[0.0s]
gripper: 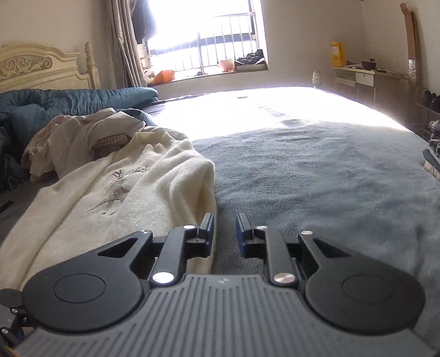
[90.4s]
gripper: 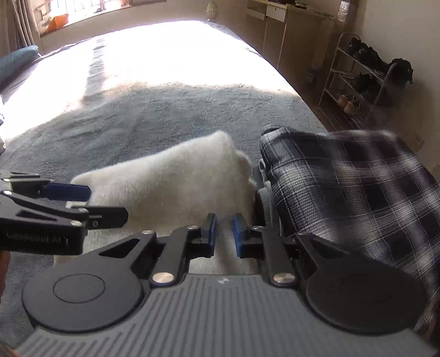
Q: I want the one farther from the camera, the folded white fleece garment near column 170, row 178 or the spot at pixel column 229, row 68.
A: The spot at pixel column 229, row 68
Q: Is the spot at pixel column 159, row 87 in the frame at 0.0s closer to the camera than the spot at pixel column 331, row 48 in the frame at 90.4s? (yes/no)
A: No
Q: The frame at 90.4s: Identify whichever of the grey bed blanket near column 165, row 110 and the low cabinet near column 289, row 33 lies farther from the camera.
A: The low cabinet
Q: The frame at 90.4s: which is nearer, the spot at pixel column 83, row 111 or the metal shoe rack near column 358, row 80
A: The spot at pixel column 83, row 111
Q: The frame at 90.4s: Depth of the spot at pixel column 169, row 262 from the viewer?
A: 0.2 feet
